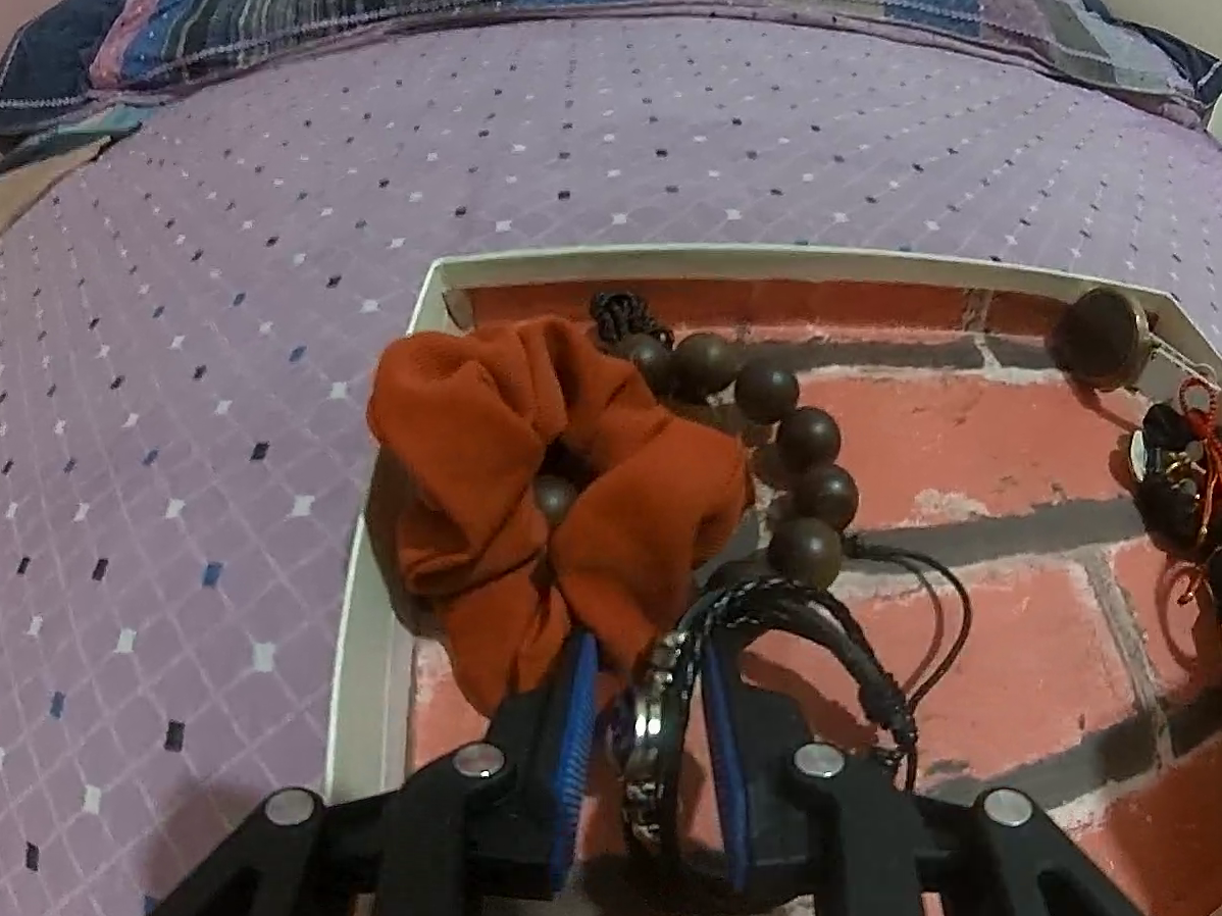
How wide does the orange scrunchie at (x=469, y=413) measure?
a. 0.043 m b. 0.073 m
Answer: b
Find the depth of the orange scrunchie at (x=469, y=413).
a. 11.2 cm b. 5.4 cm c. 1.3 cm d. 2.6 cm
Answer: a
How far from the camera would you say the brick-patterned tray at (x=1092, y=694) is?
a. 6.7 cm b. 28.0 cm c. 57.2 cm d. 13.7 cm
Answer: d
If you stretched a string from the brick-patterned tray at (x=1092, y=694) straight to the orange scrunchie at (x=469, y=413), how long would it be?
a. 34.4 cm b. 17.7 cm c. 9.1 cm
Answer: b
